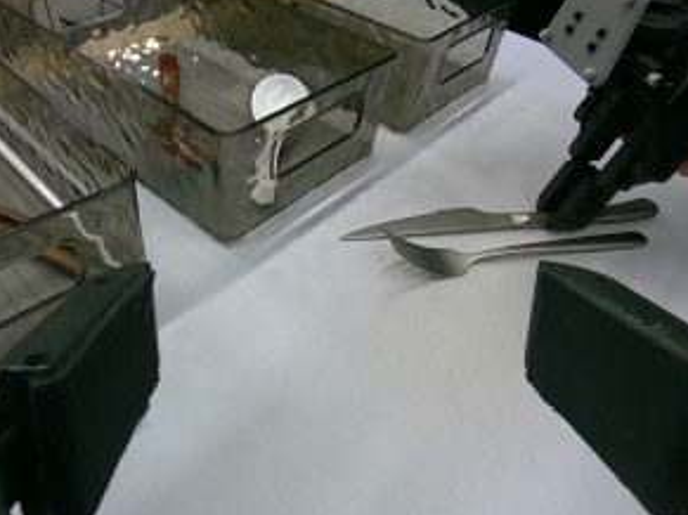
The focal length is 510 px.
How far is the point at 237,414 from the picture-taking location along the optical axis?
0.740ft

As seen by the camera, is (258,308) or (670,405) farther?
(258,308)

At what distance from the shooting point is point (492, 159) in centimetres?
40.2

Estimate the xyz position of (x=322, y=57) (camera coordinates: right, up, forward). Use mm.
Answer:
(-16, 145, 369)

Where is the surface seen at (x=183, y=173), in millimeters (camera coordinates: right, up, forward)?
(-91, 47, 282)

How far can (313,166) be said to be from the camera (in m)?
0.32

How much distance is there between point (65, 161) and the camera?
0.27 meters

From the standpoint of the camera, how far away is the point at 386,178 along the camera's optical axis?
36.7 centimetres

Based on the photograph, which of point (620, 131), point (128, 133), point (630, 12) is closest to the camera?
point (630, 12)

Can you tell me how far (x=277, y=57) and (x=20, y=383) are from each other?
0.38 metres

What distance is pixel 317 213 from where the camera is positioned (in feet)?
1.08

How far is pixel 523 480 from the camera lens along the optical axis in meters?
0.23

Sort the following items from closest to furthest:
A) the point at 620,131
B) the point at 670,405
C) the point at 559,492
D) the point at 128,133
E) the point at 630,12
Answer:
the point at 670,405 → the point at 559,492 → the point at 630,12 → the point at 128,133 → the point at 620,131

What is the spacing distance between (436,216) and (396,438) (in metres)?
0.16

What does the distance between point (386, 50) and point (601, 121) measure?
137 mm

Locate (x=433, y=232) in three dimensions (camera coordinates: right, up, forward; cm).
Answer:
(5.6, 1.6, 33.2)

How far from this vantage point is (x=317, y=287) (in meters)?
0.28

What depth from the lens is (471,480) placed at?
0.728 ft

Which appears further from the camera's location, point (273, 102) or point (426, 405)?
point (273, 102)

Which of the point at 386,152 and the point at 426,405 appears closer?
the point at 426,405

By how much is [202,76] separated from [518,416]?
14.10 inches

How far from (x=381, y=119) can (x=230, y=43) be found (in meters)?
0.15

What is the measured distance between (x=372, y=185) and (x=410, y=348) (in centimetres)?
13.5
